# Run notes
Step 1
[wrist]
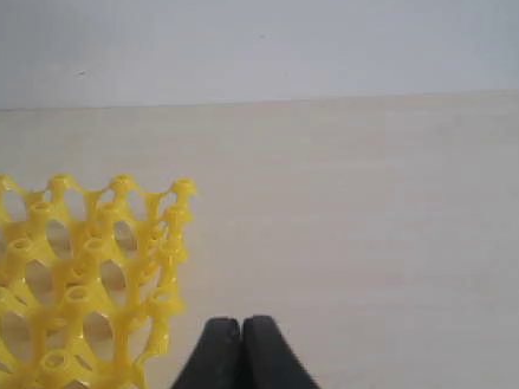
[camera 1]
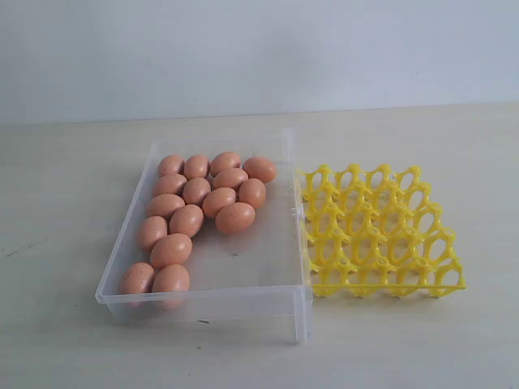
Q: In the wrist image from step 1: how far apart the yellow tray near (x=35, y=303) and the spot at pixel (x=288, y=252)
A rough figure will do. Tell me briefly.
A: I'd say 18 cm.
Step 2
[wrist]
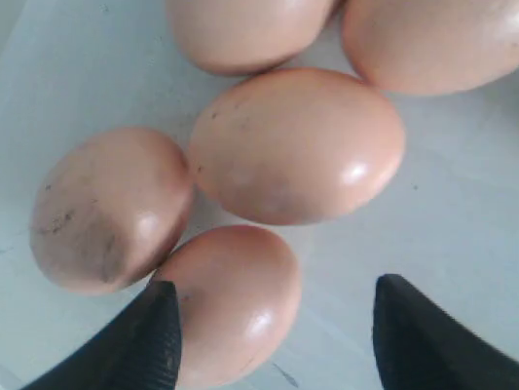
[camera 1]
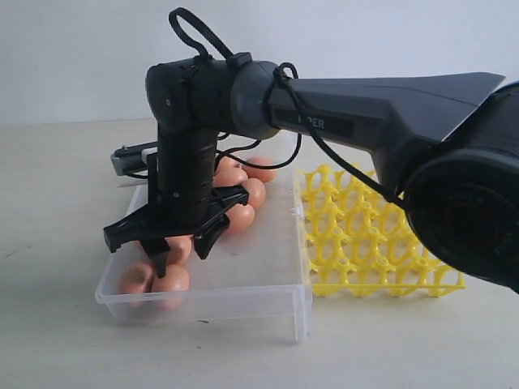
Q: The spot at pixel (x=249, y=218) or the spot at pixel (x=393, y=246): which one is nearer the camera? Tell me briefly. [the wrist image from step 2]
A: The spot at pixel (x=249, y=218), it seems.
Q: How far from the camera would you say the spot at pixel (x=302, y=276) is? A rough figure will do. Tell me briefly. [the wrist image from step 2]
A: Roughly 18 cm.
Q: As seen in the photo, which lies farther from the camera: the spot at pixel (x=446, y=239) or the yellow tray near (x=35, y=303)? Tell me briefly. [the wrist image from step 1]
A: I'd go with the spot at pixel (x=446, y=239).
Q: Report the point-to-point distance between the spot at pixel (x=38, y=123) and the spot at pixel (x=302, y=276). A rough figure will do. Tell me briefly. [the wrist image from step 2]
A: ~11 cm
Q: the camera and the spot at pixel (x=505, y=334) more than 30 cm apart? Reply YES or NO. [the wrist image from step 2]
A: NO
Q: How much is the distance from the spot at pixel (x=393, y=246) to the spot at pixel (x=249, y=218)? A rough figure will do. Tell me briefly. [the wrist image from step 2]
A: About 6 cm apart.
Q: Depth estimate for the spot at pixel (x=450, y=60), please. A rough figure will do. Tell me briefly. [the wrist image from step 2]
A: Close to 10 cm.
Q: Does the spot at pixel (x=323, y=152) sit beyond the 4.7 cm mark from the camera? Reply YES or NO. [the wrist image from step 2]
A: YES
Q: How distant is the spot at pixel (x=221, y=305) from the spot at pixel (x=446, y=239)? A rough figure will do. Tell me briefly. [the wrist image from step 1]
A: ~19 cm
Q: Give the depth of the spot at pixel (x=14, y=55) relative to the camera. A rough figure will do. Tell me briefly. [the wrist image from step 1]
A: The depth is 65 cm.
